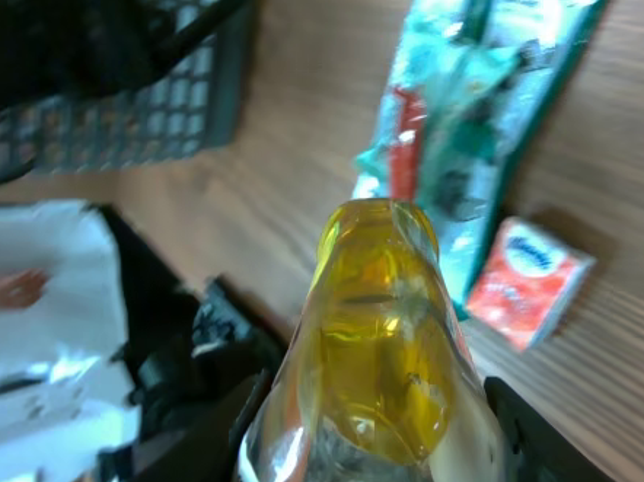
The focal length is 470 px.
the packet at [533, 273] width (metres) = 0.054
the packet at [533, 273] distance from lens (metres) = 0.286
